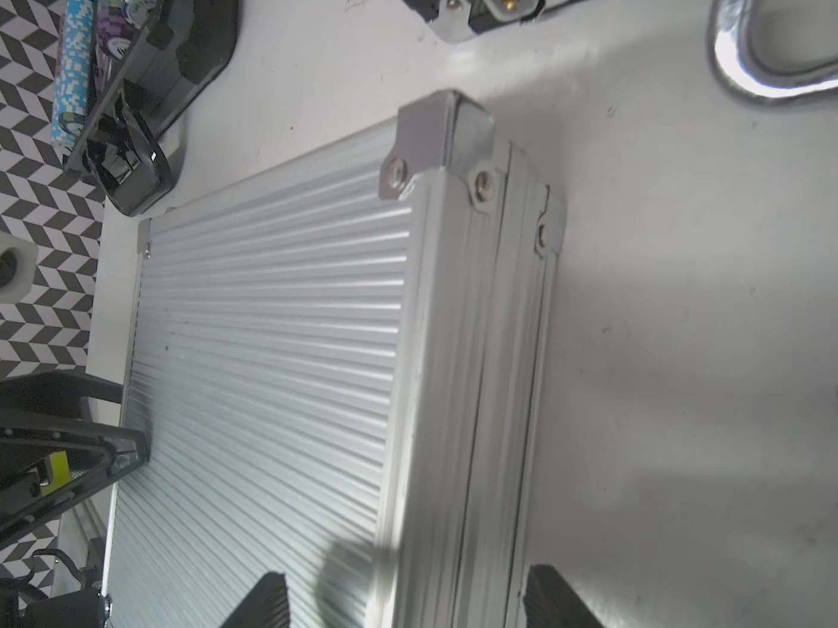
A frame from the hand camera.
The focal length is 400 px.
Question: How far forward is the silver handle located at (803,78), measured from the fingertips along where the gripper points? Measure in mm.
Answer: 46 mm

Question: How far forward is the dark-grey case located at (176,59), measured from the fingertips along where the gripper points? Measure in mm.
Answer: 304 mm

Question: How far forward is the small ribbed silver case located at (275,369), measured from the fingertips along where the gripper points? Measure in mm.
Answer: 49 mm

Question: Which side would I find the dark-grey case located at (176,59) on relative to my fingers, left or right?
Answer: left

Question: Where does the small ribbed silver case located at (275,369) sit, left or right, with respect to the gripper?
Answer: left

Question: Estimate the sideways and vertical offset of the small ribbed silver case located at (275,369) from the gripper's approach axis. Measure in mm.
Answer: left by 33 mm, then up by 27 mm

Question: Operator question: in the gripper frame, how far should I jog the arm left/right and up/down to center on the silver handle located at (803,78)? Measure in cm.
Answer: right by 9.4 cm, then up by 10.0 cm

